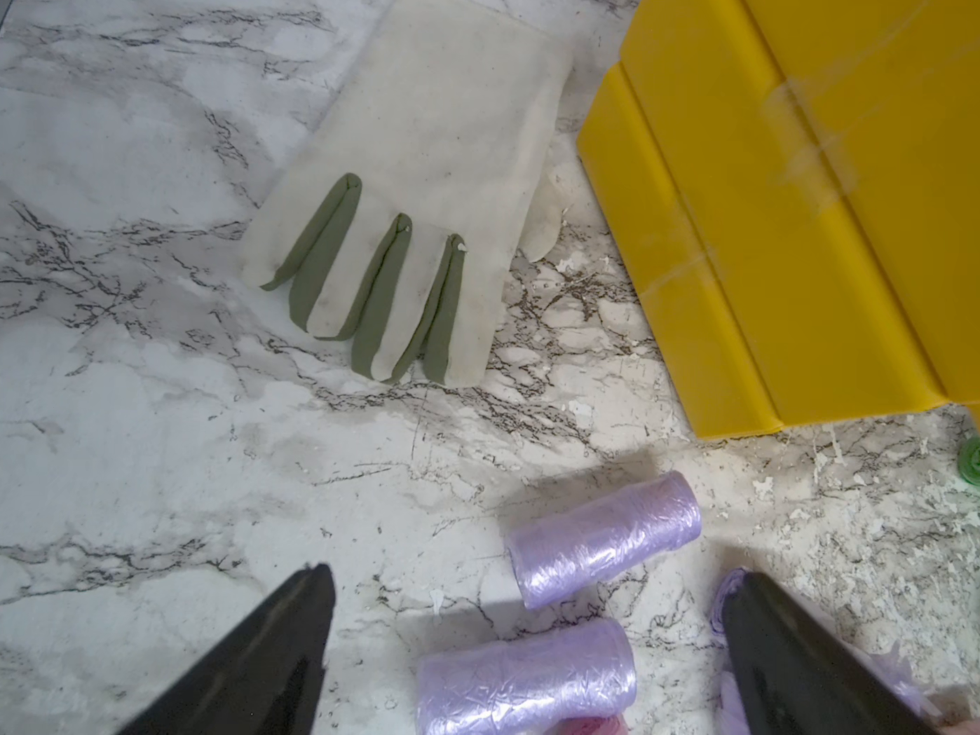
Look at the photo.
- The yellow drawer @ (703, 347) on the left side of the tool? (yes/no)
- No.
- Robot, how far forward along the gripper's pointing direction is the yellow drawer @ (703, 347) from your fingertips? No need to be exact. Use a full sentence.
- The yellow drawer @ (703, 347) lies ahead of the gripper tips, along the gripper axis, by 0.16 meters.
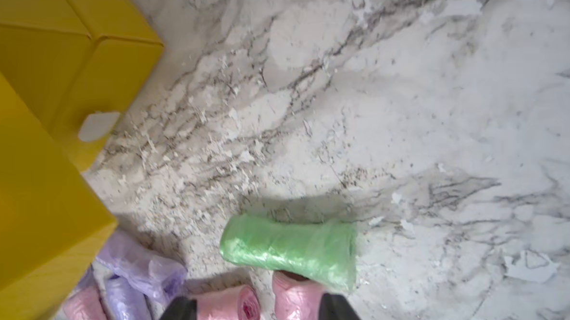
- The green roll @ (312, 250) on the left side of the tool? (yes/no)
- No.
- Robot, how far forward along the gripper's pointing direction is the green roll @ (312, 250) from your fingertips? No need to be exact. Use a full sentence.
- The green roll @ (312, 250) lies ahead of the gripper tips, along the gripper axis, by 0.10 meters.
